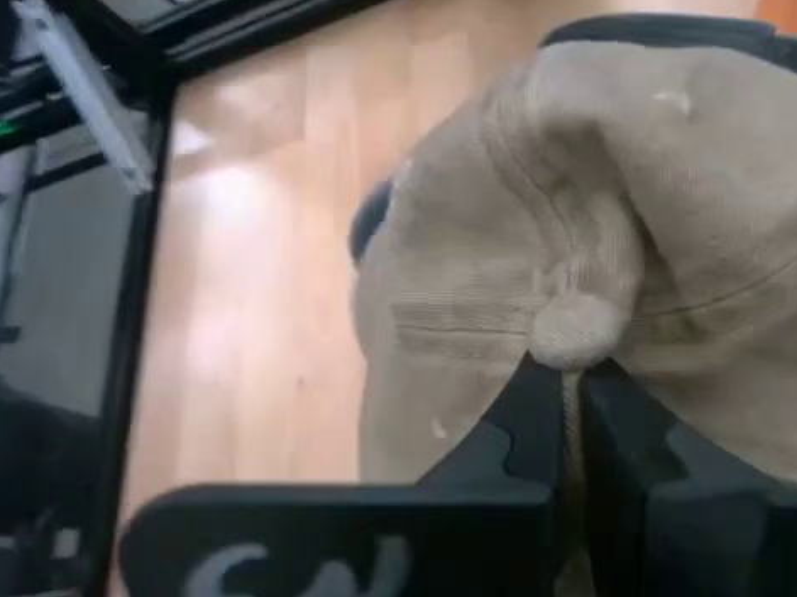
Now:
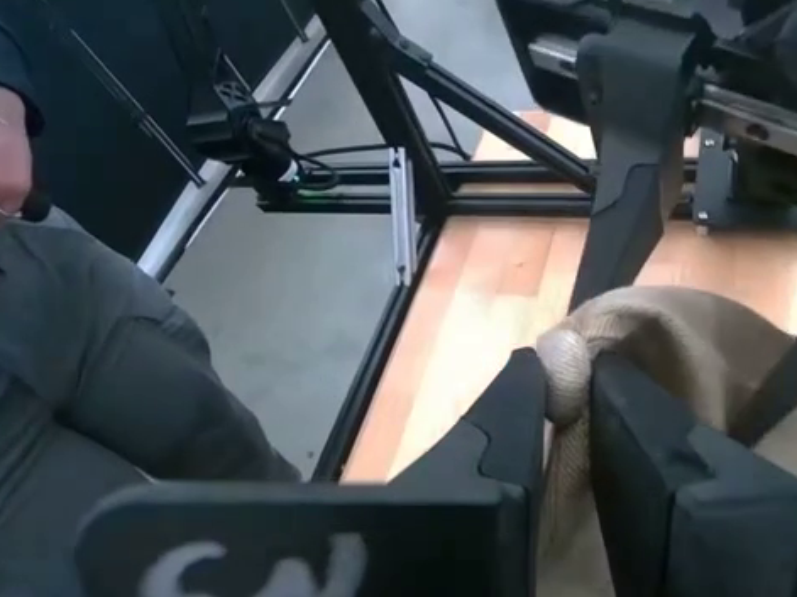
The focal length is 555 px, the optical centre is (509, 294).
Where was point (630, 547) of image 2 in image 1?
on the gripper
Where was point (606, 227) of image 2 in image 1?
moved
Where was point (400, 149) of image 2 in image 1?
[33, 0]
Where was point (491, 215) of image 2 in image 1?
[226, 64]
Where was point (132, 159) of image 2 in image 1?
out of view
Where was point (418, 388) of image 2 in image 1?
[192, 309]
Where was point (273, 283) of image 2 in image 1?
hidden
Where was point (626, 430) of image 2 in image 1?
on the gripper
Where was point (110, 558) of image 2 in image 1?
on the gripper
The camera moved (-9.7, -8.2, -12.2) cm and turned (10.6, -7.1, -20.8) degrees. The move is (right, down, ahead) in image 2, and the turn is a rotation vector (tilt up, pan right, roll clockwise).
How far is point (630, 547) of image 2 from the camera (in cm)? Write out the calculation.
Same point in image 1: it moves with the camera, so can't triangulate
Depth ≈ 7.8 cm
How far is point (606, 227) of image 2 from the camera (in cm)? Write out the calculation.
Same point in image 1: it moved, so can't triangulate
Depth ≈ 14.7 cm
